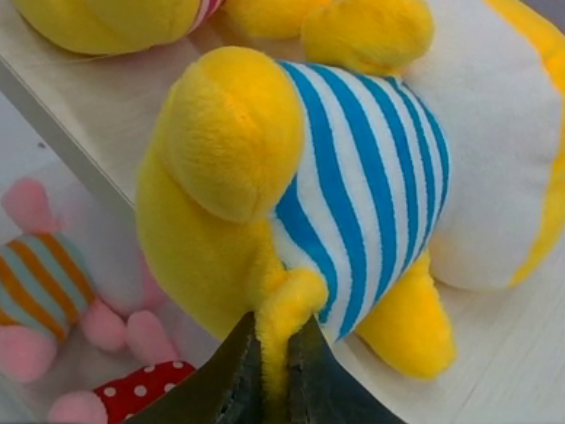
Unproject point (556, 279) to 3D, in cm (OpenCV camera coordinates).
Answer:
(12.9, 3.1, 26.4)

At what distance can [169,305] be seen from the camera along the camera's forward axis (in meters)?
0.42

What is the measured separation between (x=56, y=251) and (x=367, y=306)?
0.31 m

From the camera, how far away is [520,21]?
19.4 centimetres

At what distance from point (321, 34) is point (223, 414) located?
13.1 centimetres

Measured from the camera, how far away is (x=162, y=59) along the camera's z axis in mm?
240

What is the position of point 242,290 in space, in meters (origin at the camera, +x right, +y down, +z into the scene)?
(-0.010, 0.019, 0.139)

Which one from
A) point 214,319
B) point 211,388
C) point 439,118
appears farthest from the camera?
point 439,118

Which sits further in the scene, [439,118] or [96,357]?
[96,357]

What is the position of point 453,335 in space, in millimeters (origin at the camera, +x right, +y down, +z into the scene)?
(66, 48, 216)

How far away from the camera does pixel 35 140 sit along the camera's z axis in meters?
0.61

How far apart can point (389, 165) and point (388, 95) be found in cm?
2.4

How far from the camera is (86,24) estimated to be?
0.20 metres

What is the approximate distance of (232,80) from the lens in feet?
0.41

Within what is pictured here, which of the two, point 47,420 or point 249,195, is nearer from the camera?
point 249,195

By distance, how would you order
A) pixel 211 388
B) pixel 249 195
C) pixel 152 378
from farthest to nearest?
pixel 152 378
pixel 249 195
pixel 211 388

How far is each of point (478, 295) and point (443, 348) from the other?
5.2 cm

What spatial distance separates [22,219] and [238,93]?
0.33m

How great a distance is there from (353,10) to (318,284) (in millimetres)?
87

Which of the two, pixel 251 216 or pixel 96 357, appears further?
pixel 96 357

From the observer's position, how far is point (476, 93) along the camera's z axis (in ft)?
0.61

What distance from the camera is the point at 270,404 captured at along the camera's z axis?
11.7 centimetres

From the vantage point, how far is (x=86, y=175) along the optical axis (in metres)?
0.20
